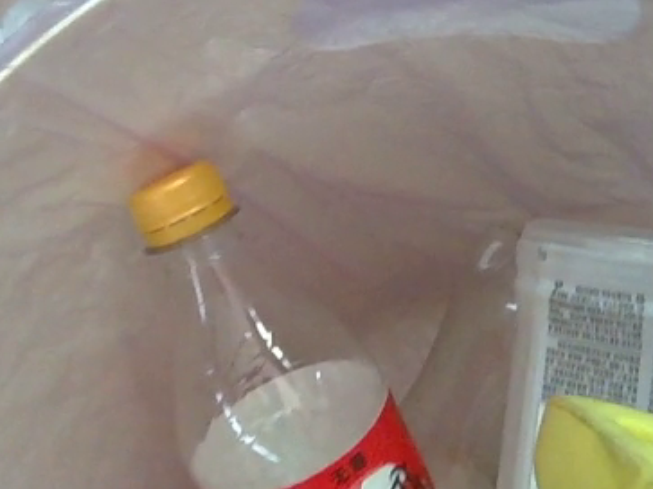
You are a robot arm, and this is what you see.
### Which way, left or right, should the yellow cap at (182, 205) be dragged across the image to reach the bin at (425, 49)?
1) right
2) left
1

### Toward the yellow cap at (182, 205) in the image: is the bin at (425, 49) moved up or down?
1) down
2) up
1

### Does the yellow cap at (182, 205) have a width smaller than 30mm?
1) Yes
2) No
1

